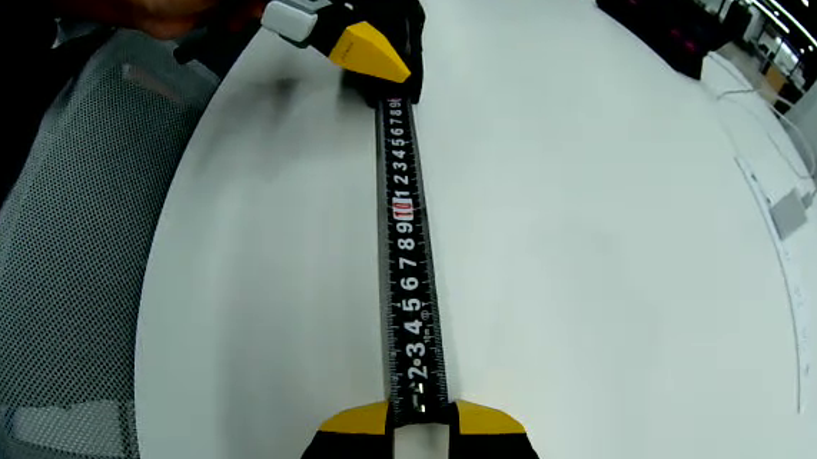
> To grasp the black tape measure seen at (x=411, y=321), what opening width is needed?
About 2.2 cm, judging by the image.
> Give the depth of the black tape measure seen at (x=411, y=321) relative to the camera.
The black tape measure seen at (x=411, y=321) sits about 11.9 cm away.
